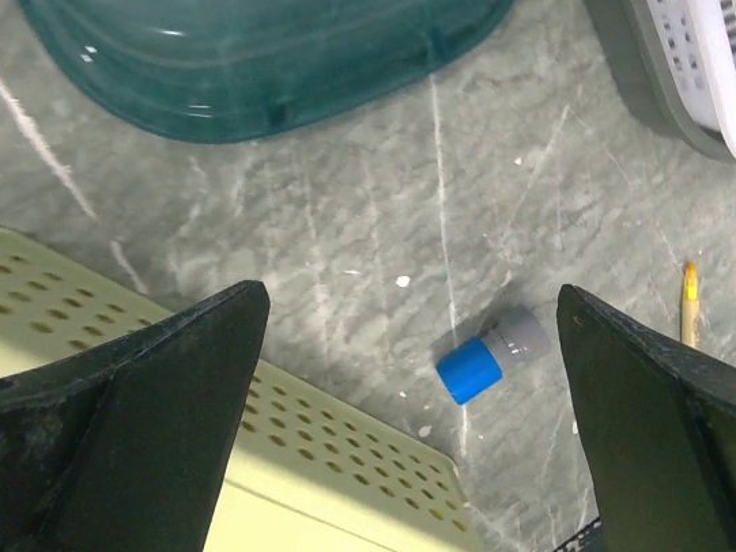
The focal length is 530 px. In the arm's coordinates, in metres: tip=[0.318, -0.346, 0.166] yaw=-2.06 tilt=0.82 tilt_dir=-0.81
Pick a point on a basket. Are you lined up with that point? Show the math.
Basket: at (321, 477)
Where the gripper would land, going straight down: (351, 239)
Error right in the image ≈ -0.026 m
Error up in the image ≈ -0.094 m
Image right, in the arm's axes = (cos(yaw), sin(yaw)) = (cos(-2.06), sin(-2.06)) = (-0.470, -0.883)
Image up, in the arm's axes = (-sin(yaw), cos(yaw)) = (0.883, -0.470)
Move = error right × image right + error up × image up = -0.026 × (-0.470, -0.883) + (-0.094) × (0.883, -0.470) = (-0.071, 0.067) m
Target = tip + move = (0.318, -0.346) + (-0.071, 0.067) = (0.247, -0.279) m
Length of the move = √((-0.071)² + 0.067²) = 0.098 m
Lined up (within 0.02 m)? 0.098 ≥ 0.02, so no
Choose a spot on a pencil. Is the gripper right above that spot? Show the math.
Pencil: at (691, 278)
Where the gripper would land, going straight down: (351, 239)
Error right in the image ≈ 0.228 m
Error up in the image ≈ -0.034 m
Image right, in the arm's axes = (cos(yaw), sin(yaw)) = (cos(-2.06), sin(-2.06)) = (-0.470, -0.883)
Image up, in the arm's axes = (-sin(yaw), cos(yaw)) = (0.883, -0.470)
Move = error right × image right + error up × image up = 0.228 × (-0.470, -0.883) + (-0.034) × (0.883, -0.470) = (-0.137, -0.185) m
Target = tip + move = (0.318, -0.346) + (-0.137, -0.185) = (0.181, -0.531) m
Length of the move = √((-0.137)² + (-0.185)²) = 0.230 m
Lined up (within 0.02 m)? 0.230 ≥ 0.02, so no
